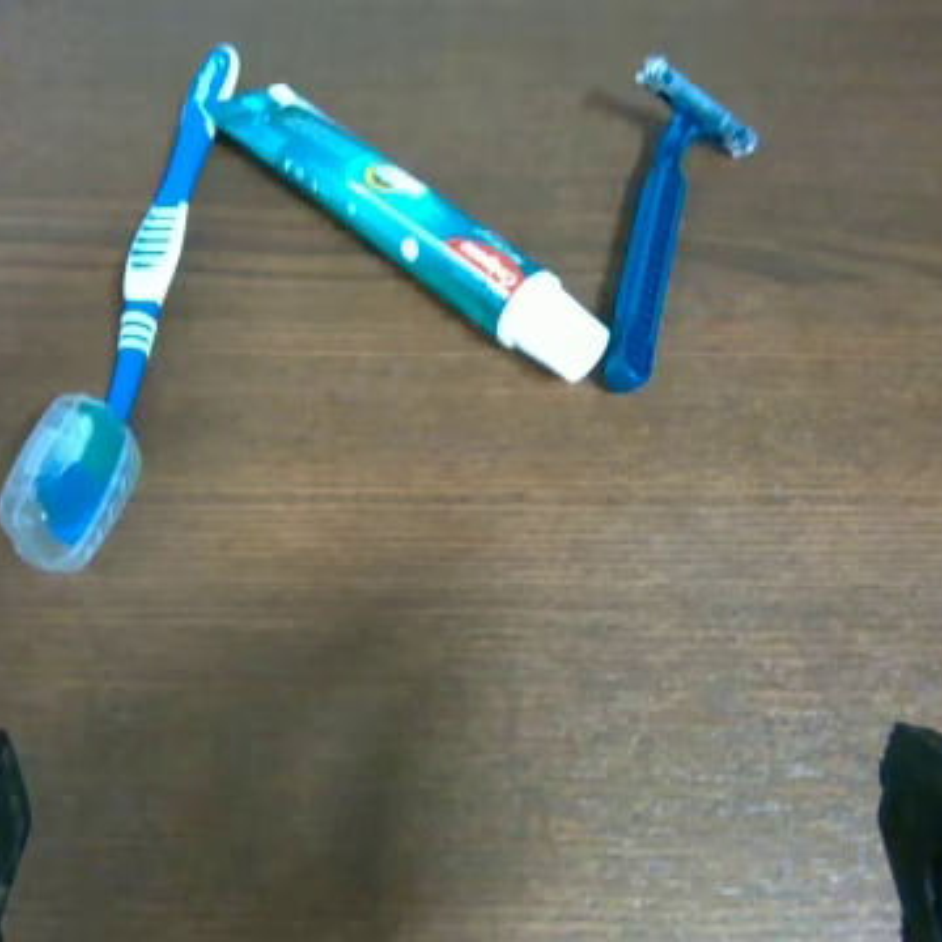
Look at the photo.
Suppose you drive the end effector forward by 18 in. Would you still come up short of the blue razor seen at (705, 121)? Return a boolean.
false
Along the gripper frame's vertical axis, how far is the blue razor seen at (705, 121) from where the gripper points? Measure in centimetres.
up 6.0 cm
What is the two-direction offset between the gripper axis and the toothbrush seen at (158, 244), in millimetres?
left 78 mm; up 29 mm
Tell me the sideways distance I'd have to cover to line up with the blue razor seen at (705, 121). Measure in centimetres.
right 8.5 cm
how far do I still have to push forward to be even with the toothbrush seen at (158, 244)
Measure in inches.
6.7 in
